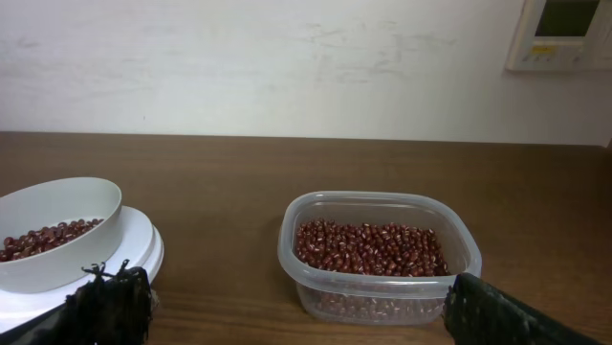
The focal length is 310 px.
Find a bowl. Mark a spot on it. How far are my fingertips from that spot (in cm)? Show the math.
Where the fingertips would meet: at (302, 286), depth ≈ 9.5 cm
Bowl: at (345, 297), depth ≈ 23.7 cm
Forward = object depth - fingertip depth = 23.7 - 9.5 = 14.2 cm
Right of the fingertips ≈ 3.3 cm
Down from the fingertips ≈ 6.1 cm
Straight-line distance = √(forward² + right² + down²) = √(14.2² + 3.3² + 6.1²) = 15.8 cm
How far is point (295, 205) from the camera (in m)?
0.297
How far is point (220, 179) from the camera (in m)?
0.485
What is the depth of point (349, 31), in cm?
53.2
